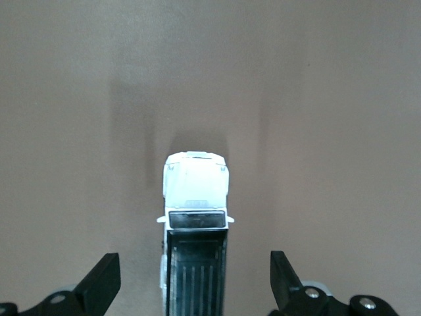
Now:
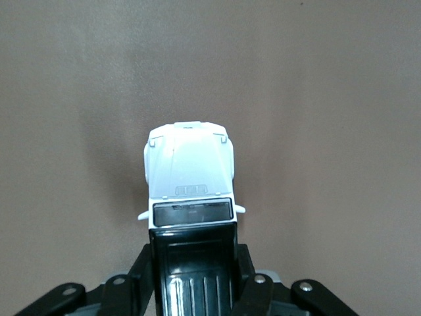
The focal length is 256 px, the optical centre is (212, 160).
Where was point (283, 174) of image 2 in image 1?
[280, 191]
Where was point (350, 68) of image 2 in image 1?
[340, 116]
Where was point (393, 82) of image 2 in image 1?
[371, 130]
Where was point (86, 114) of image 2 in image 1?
[139, 133]
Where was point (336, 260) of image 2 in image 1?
[313, 260]
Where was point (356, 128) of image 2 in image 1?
[340, 161]
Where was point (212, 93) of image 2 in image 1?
[234, 126]
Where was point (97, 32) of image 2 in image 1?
[155, 73]
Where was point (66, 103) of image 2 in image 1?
[126, 124]
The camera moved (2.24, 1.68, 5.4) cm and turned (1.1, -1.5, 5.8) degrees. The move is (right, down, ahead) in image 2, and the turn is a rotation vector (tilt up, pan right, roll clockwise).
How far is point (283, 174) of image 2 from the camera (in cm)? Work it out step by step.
Same point in image 1: (280, 191)
Lens distortion: small
With the camera's turn undone = (280, 191) rotated by (-1.1, 1.5, -5.8) degrees = (290, 189)
Shift in y = 189 - 174 = 15 px
Pixels from centre = 189 - 160 = 29 px
Depth = (focal length * move down - pixels from centre * move ahead) / shift = (256 * 1.68 - 29 * 5.4) / 15 = (430.08 - 156.6) / 15 = 273.48 / 15 = 18.2 cm
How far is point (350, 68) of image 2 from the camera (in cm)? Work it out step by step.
Same point in image 1: (340, 116)
Lens distortion: small
With the camera's turn undone = (340, 116) rotated by (-1.1, 1.5, -5.8) degrees = (343, 107)
Shift in y = 107 - 68 = 39 px
Pixels from centre = 107 - 160 = -53 px
Depth = (focal length * move down - pixels from centre * move ahead) / shift = (256 * 1.68 - (-53) * 5.4) / 39 = (430.08 - (-286.2)) / 39 = 716.28 / 39 = 18.4 cm
